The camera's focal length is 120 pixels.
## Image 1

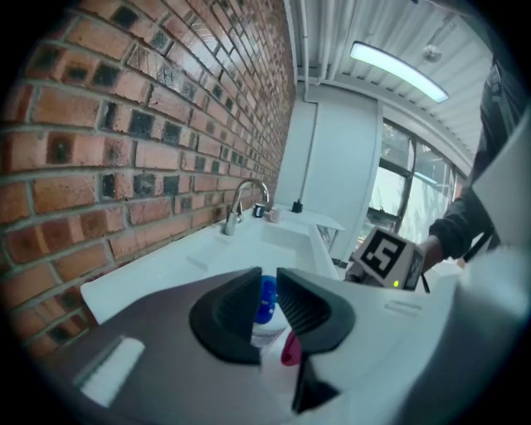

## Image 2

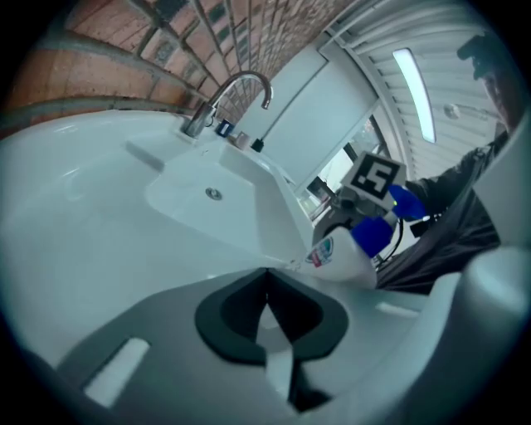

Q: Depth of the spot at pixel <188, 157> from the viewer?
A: 24.0cm
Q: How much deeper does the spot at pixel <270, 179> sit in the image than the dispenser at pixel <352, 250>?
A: 59.7cm
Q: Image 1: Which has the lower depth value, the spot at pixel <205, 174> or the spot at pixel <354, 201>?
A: the spot at pixel <205, 174>
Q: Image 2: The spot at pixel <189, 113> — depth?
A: 30.6cm
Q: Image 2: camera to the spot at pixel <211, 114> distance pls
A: 29.5cm
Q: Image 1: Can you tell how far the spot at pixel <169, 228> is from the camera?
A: 29.4cm
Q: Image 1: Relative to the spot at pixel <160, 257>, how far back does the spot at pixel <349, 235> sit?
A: 142.1cm
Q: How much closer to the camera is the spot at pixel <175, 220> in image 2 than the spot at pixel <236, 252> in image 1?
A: 36.6cm
